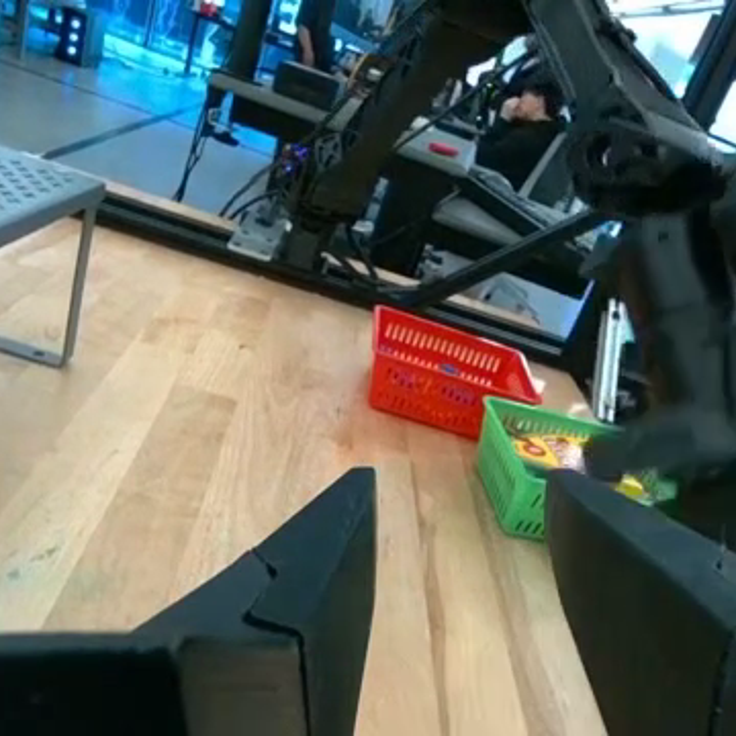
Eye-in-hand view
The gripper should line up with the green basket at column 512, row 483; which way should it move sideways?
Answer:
right
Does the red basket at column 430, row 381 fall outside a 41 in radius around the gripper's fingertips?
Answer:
no
